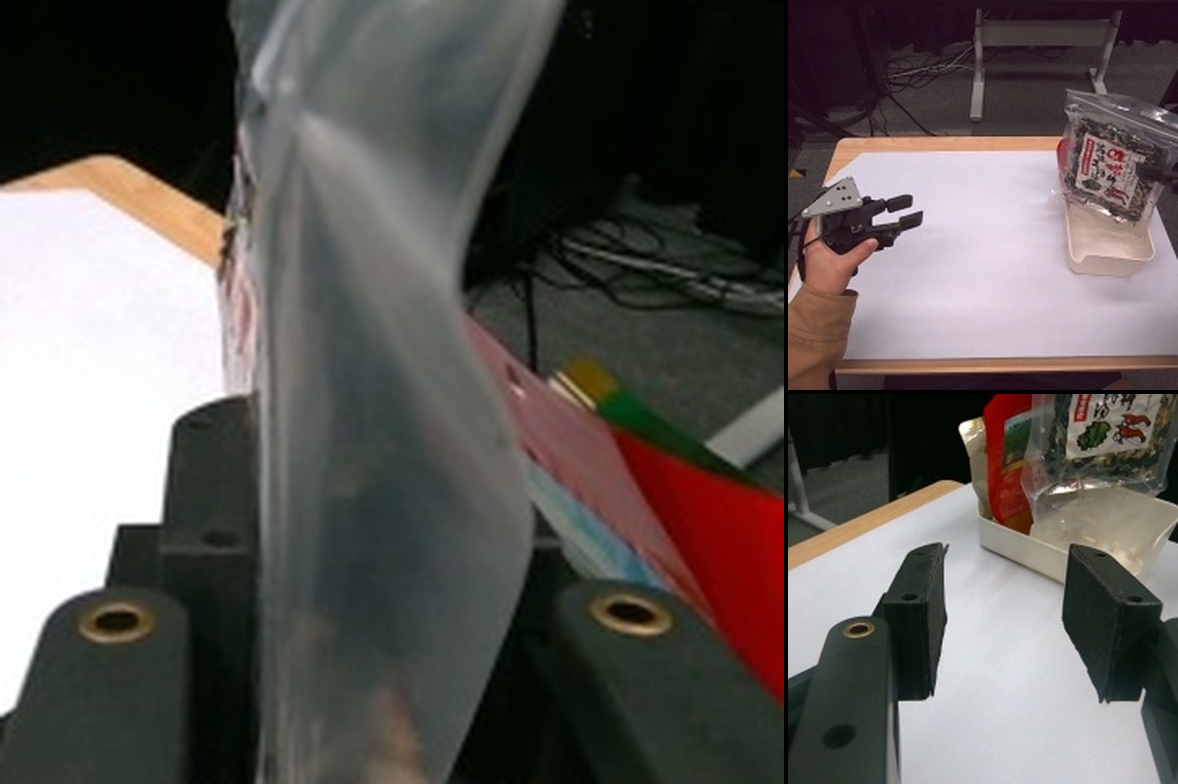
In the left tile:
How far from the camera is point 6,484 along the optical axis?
1.455ft

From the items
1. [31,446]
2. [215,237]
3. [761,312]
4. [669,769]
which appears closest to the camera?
[669,769]

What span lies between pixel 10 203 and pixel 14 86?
748 mm

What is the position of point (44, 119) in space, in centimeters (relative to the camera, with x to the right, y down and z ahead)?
(-54.3, -42.8, 136.2)

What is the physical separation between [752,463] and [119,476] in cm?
132.6

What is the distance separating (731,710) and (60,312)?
0.559m

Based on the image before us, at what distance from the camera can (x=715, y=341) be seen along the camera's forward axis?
74.09 inches

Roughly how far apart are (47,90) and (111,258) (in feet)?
2.877

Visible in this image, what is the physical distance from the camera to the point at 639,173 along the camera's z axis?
228.4 cm

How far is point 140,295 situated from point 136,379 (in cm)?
9.1

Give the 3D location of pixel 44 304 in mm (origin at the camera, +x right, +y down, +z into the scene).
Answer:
(-228, -58, 572)

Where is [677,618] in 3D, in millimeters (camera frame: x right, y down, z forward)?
(22, 18, 77)

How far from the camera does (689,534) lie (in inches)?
6.97

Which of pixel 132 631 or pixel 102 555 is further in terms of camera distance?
pixel 102 555

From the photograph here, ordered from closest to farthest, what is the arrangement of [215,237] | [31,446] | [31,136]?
[31,446]
[215,237]
[31,136]

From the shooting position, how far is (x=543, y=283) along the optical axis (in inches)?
78.00

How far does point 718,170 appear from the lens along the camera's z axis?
2.131 meters

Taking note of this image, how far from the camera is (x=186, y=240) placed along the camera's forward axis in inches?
26.42

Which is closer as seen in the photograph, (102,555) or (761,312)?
(102,555)

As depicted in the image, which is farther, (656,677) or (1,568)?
(1,568)

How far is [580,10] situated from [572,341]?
1.934ft

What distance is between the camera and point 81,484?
451 millimetres

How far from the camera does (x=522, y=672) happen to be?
81 mm
